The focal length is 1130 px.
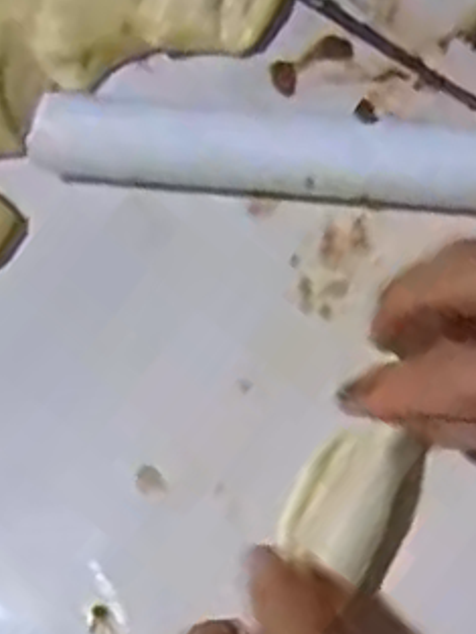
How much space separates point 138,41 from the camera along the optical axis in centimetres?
40.1

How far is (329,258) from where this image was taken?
0.382 meters

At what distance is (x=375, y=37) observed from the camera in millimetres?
409

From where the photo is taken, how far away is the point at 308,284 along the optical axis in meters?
0.382

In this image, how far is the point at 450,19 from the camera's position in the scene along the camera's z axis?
40.7 cm

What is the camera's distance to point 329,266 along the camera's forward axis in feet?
1.252

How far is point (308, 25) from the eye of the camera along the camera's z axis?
413 mm

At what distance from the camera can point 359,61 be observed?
407 mm

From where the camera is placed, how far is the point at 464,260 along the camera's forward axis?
319 mm
